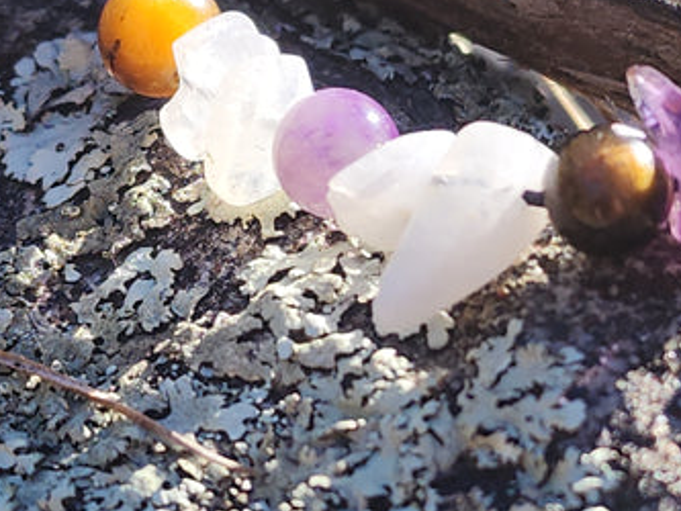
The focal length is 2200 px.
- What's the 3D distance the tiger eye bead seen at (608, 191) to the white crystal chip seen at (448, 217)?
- about 1.0 cm
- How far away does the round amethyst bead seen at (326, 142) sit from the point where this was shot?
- about 14.3 cm
